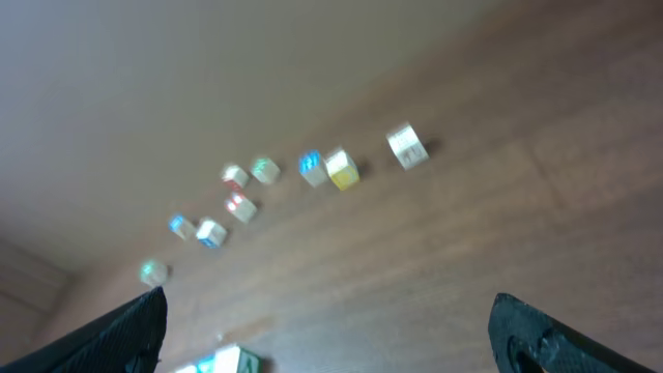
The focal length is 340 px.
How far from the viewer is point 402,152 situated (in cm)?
37.3

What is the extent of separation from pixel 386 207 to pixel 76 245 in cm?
89.5

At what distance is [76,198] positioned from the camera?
30.07 inches

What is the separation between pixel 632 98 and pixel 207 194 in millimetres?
681

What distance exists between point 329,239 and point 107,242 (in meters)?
0.757

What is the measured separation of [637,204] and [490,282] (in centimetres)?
10.8

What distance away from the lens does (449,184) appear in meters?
0.333

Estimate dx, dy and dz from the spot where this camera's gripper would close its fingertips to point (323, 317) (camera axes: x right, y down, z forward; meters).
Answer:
(-0.004, 0.090, 0.223)

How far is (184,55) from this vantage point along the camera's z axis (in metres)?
0.558

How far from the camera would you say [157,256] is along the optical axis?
65.6 centimetres

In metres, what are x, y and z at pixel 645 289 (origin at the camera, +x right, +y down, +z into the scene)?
(0.184, 0.060, 0.193)

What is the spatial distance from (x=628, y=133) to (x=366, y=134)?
0.292 metres

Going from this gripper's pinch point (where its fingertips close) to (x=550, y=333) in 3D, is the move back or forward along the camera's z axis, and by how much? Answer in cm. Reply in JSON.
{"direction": "back", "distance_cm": 2.5}

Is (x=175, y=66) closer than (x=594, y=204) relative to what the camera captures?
No

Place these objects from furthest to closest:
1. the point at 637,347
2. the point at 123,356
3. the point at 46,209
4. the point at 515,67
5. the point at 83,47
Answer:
the point at 46,209, the point at 83,47, the point at 515,67, the point at 637,347, the point at 123,356

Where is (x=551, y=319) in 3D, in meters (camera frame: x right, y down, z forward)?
(0.050, 0.030, 0.075)

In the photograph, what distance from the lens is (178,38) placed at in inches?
21.28

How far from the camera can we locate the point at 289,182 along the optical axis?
53.1 centimetres

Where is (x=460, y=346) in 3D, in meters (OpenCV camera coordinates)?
(0.092, 0.112, 0.232)

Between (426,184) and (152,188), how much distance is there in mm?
634

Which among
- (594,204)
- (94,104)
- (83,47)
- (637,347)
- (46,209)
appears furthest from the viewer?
(46,209)

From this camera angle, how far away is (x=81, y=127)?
25.37 inches

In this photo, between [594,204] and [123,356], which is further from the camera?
[594,204]

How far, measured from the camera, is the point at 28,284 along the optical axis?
876mm

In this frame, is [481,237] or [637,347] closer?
[637,347]

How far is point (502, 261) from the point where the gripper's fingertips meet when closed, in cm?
20.7

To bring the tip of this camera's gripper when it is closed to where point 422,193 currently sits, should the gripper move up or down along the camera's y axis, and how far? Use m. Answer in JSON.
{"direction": "up", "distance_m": 0.027}
